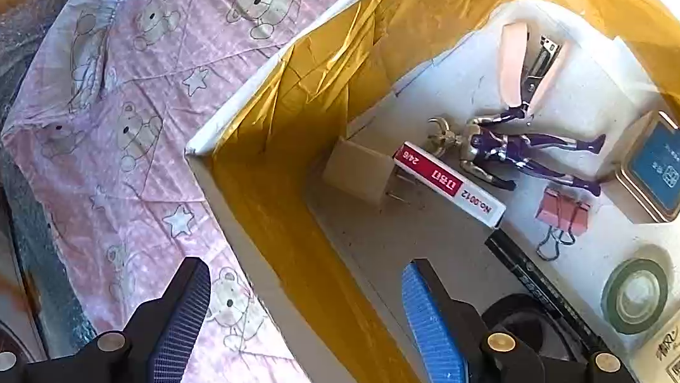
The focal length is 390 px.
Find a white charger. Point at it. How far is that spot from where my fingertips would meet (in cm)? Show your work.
Where the fingertips would meet: at (305, 265), depth ≈ 13.1 cm
White charger: at (357, 170), depth ≈ 24.2 cm
Ahead = object depth - fingertip depth = 24.2 - 13.1 = 11.1 cm
Right of the fingertips ≈ 3.2 cm
Down from the fingertips ≈ -3.0 cm
Distance = √(ahead² + right² + down²) = √(11.1² + 3.2² + (-3.0)²) = 11.9 cm
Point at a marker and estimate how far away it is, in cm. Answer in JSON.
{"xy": [540, 285], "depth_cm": 19.0}
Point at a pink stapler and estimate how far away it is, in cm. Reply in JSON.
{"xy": [514, 63], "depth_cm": 20.8}
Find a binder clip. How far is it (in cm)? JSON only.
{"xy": [563, 212], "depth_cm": 19.3}
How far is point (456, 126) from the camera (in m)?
0.24
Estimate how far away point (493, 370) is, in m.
0.07
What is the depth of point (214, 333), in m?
0.28
